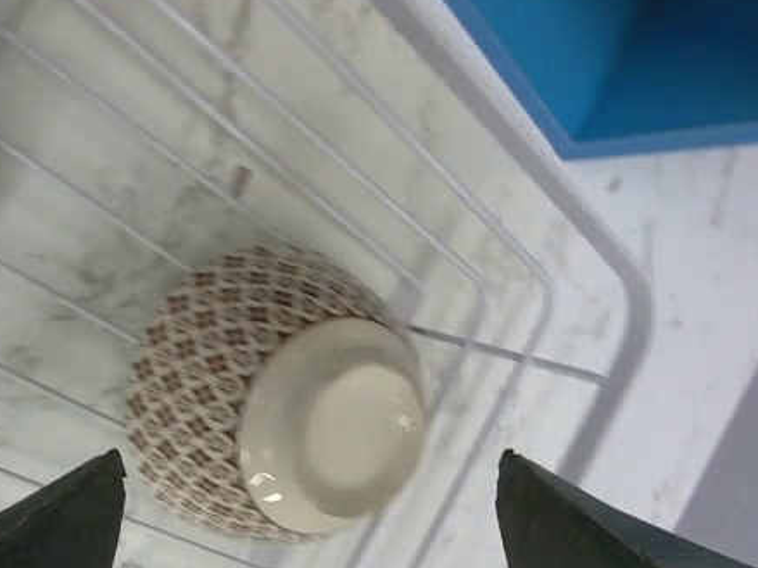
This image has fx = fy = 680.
Q: If an object sitting exactly at the photo's centre swapped places with the dish rack at pixel (83, 152), which way would that object move, right or left?
A: left
Q: Pulling the brown-patterned bowl at pixel (218, 328) toward the side edge of the photo it's farthest from: right or left?
A: right
